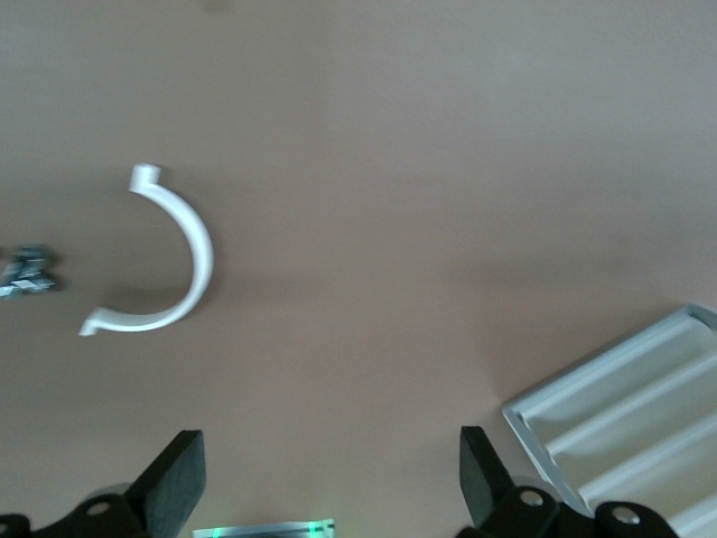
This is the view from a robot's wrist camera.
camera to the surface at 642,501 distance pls 421 mm
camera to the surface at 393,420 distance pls 569 mm
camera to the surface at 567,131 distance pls 455 mm
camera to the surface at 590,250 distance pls 508 mm
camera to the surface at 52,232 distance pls 436 mm
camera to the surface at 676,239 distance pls 515 mm
